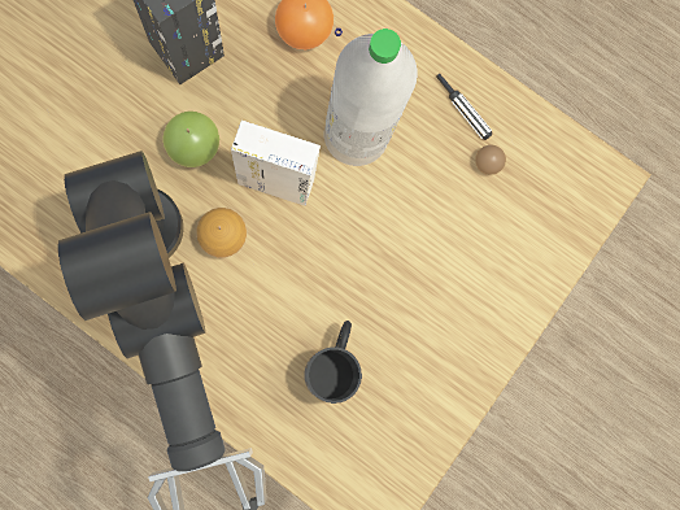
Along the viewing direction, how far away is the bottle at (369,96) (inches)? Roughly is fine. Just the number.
34
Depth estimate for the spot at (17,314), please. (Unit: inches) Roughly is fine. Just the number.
71
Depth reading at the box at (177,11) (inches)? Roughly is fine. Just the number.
36
